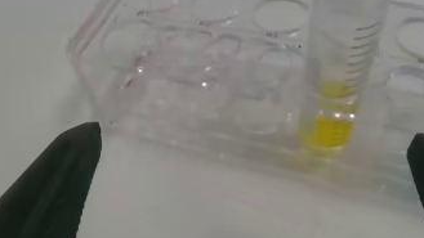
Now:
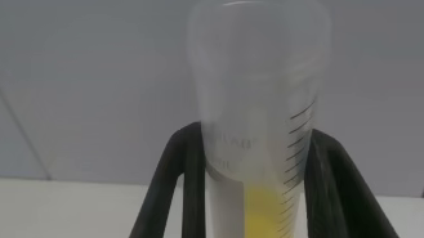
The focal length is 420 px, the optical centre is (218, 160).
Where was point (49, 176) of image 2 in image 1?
out of view
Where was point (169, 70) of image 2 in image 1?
out of view
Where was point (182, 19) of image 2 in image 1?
out of view
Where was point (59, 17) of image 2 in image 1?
out of view
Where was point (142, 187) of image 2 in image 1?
out of view
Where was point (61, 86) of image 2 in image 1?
out of view
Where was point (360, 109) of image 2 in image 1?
out of view
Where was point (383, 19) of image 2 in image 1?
out of view
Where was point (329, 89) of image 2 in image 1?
out of view
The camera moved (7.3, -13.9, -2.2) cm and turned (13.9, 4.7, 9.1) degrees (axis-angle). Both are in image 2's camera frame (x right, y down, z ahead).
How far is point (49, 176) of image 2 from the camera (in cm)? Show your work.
Same point in image 1: out of view, so can't triangulate
Depth by eye ≈ 47.0 cm
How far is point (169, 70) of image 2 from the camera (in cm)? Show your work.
Same point in image 1: out of view, so can't triangulate
Depth by eye ≈ 34.5 cm
